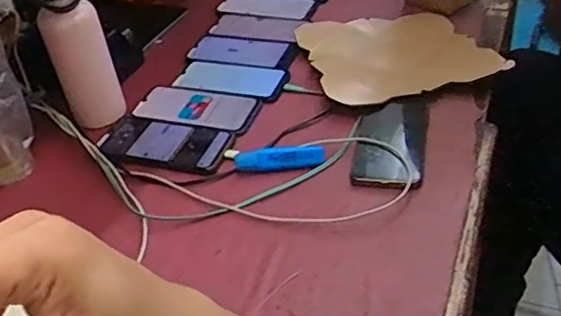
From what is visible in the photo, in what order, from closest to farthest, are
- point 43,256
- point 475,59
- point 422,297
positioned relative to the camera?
point 43,256 → point 422,297 → point 475,59

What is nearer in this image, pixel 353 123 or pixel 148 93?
pixel 353 123

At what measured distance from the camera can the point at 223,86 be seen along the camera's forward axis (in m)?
0.88

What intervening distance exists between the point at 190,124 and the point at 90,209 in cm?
17.2

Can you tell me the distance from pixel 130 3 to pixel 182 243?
65.9 cm

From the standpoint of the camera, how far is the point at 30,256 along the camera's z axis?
209 mm

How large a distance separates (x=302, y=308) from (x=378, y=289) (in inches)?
2.87

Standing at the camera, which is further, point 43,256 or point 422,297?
point 422,297

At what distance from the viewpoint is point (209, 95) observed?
0.84 meters

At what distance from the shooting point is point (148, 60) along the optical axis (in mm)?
938

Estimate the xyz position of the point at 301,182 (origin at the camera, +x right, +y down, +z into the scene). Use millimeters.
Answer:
(24, 28, 669)

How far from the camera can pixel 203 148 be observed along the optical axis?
2.457 feet

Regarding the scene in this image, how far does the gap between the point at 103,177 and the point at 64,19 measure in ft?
0.66

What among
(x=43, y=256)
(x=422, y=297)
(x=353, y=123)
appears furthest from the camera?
(x=353, y=123)

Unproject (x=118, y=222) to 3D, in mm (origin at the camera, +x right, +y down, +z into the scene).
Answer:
(-185, 74, 684)

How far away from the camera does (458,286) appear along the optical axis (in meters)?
0.56

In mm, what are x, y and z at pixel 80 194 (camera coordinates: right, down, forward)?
(-240, 44, 719)

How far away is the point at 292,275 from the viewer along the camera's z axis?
0.58 meters

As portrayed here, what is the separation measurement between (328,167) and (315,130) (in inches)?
2.64

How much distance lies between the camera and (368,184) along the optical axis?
0.67 meters

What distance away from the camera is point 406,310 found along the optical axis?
1.779 feet

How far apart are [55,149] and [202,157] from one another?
189 millimetres

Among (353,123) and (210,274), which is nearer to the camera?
(210,274)
